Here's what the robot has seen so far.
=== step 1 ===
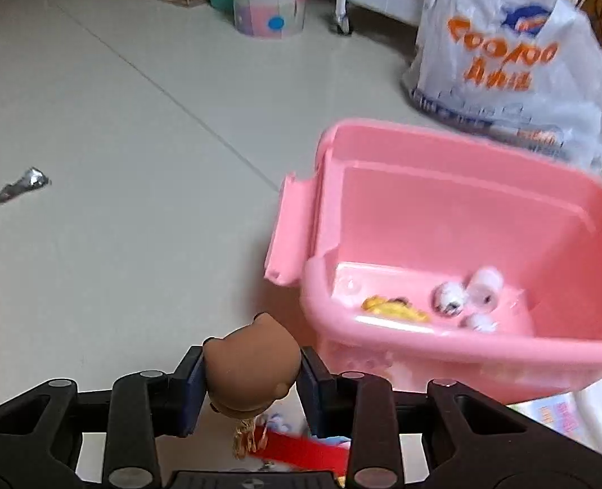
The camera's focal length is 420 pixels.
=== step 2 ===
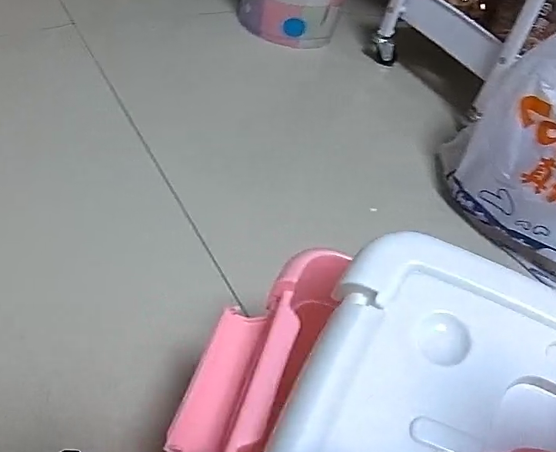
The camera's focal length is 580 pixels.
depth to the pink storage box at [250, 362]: 288 millimetres
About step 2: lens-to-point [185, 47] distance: 778 millimetres
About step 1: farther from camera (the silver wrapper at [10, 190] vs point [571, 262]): the silver wrapper at [10, 190]
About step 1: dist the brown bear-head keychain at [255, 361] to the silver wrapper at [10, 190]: 494 millimetres
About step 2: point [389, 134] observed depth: 745 millimetres
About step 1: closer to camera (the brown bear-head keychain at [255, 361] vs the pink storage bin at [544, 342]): the brown bear-head keychain
